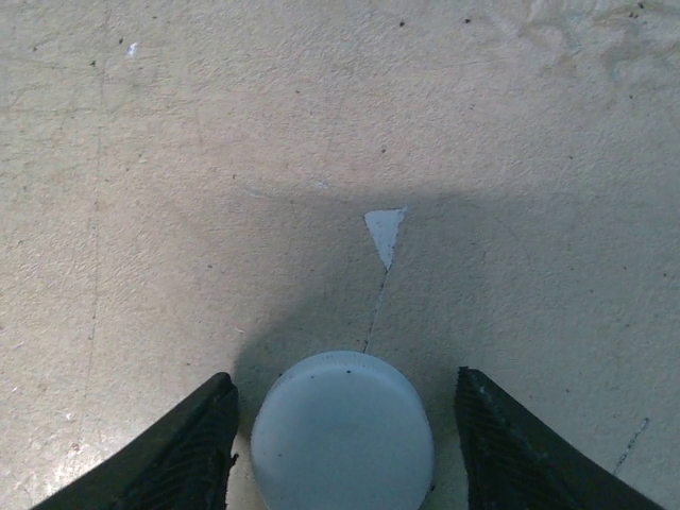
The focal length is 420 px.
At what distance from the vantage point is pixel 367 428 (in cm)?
8.7

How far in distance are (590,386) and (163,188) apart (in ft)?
0.367

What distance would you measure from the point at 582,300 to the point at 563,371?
0.017m

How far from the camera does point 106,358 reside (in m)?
0.100

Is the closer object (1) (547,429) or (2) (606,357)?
(1) (547,429)

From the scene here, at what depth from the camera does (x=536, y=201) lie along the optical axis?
9.8 cm

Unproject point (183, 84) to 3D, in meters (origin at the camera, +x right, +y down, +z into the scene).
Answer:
(-0.038, -0.041, 0.101)

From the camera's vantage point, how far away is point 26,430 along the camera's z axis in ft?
0.330

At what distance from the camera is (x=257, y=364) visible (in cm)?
9.9

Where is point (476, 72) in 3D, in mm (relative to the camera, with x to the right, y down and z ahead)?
(33, -43, 99)

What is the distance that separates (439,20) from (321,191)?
5.0 cm

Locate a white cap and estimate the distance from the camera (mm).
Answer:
[342, 437], 87 mm

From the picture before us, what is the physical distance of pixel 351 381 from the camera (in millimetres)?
88

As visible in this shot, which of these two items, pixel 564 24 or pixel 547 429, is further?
pixel 564 24

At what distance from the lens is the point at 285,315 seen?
9.9cm

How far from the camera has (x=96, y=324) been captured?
101 mm

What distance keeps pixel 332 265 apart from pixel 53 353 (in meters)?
0.072
